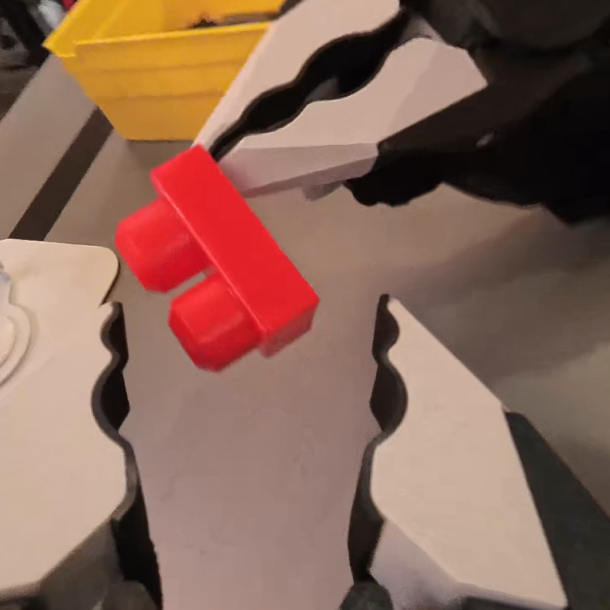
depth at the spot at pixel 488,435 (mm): 86
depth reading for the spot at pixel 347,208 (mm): 353
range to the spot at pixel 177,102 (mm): 397
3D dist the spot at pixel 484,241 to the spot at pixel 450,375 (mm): 233
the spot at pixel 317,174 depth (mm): 159
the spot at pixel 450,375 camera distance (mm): 102
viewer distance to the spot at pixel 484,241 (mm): 314
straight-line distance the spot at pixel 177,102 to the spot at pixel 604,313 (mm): 347
